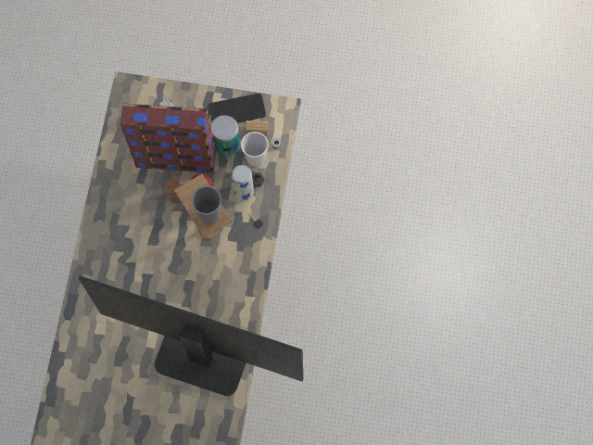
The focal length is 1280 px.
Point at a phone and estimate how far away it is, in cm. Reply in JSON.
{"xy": [239, 108], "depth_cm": 346.4}
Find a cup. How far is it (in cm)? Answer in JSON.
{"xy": [255, 147], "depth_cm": 342.1}
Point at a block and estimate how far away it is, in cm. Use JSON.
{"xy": [257, 127], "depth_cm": 341.1}
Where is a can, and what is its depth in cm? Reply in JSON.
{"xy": [242, 182], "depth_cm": 326.3}
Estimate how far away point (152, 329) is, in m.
3.169
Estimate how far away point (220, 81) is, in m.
4.172
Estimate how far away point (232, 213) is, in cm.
337.8
